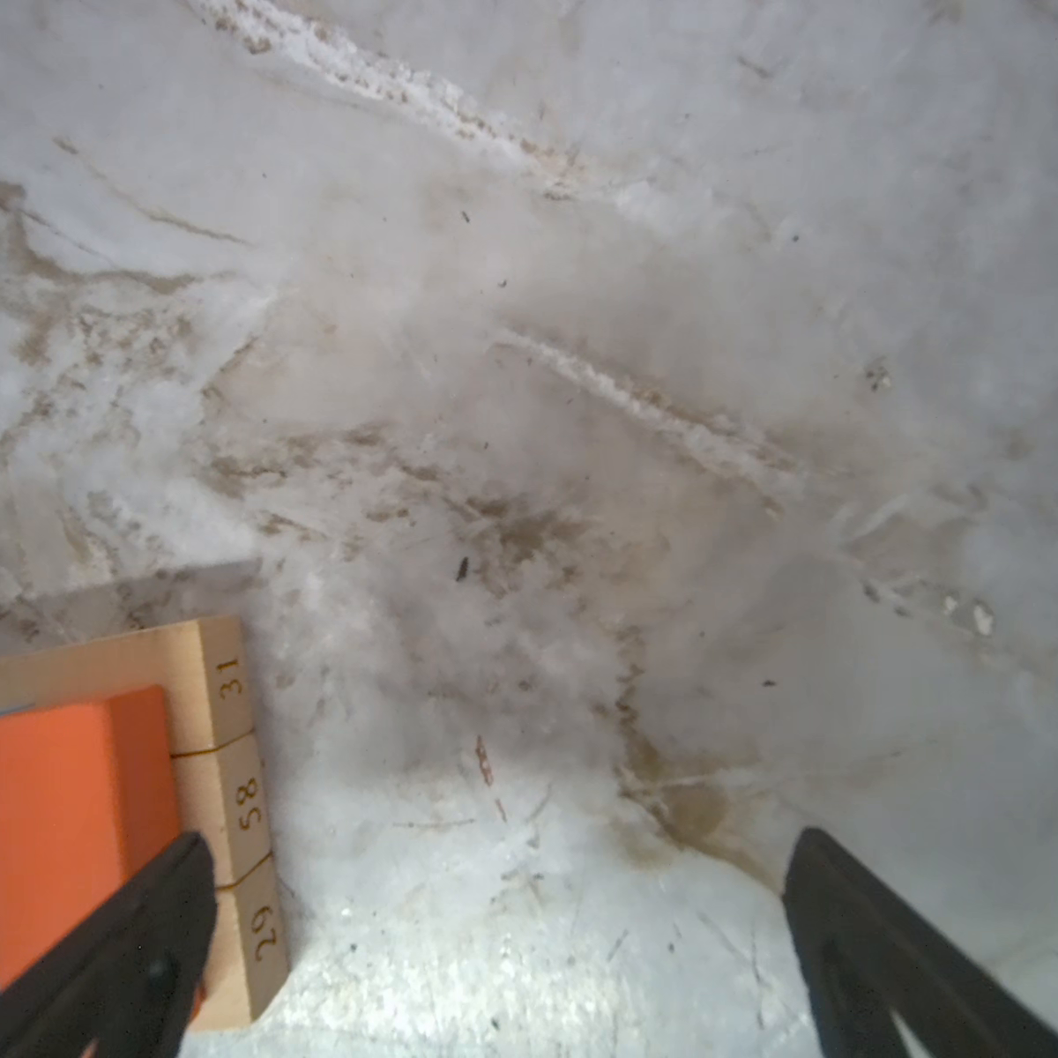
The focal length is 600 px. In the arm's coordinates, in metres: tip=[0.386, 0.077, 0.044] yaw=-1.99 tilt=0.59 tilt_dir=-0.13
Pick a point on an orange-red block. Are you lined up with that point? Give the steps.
Orange-red block: pixel (70, 765)
Going straight down, the gripper lands at: (521, 798)
Offset right in the image ≈ -0.078 m
Offset up in the image ≈ 0.011 m
Image right, in the arm's axes = (cos(yaw), sin(yaw)) = (cos(-1.99), sin(-1.99)) = (-0.407, -0.913)
Image up, in the arm's axes = (-sin(yaw), cos(yaw)) = (0.913, -0.407)
Move = offset right · image right + offset up · image up = -0.078 · (-0.407, -0.913) + 0.011 · (0.913, -0.407) = (0.042, 0.067) m
Goal = tip + move = (0.386, 0.077) + (0.042, 0.067) = (0.428, 0.144) m
Length of the move = √(0.042² + 0.067²) = 0.079 m
Lined up (within 0.02 m)? 0.079 ≥ 0.02, so no
